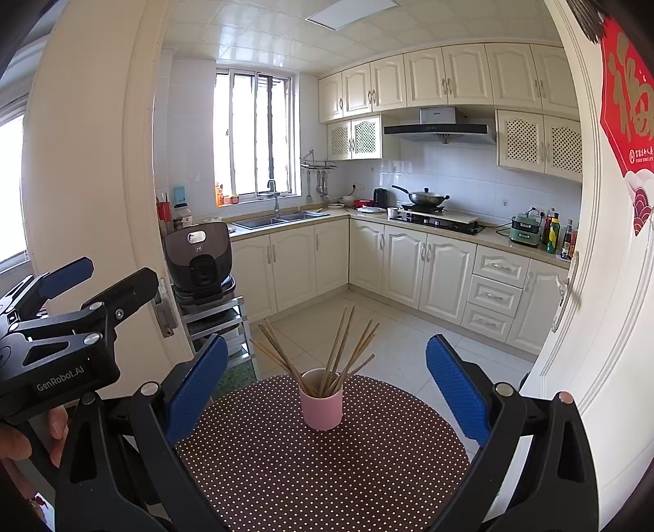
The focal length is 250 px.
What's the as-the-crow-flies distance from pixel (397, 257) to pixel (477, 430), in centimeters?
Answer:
Roughly 207.9 centimeters
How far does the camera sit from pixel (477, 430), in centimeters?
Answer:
Roughly 6.6 centimeters
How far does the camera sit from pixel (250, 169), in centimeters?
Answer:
Roughly 222.5 centimeters
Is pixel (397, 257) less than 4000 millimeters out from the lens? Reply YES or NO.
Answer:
YES
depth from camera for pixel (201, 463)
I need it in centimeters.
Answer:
Roughly 32.6 centimeters
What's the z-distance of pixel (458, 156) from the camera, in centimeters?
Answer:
Roughly 187.6 centimeters
